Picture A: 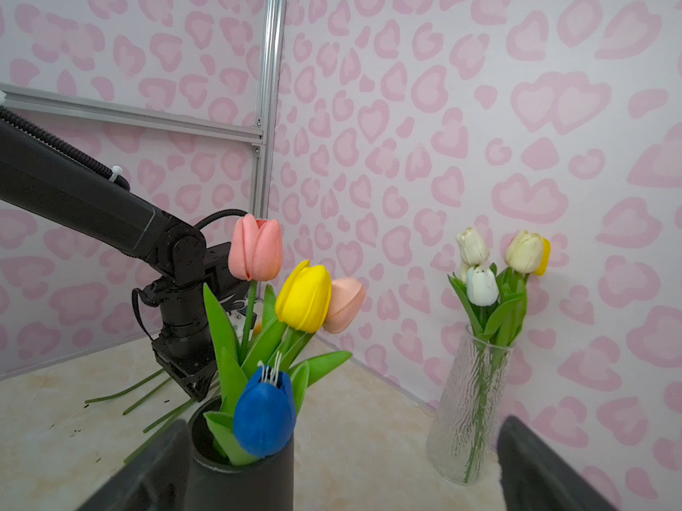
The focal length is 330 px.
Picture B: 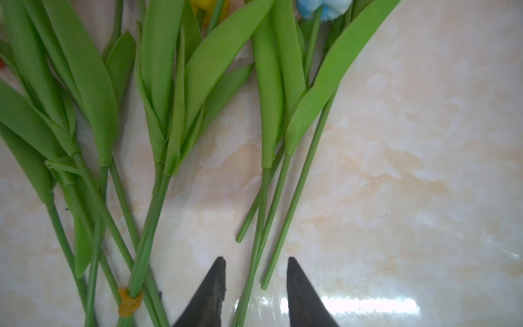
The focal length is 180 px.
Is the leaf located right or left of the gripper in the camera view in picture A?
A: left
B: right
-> A
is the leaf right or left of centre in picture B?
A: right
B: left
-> A
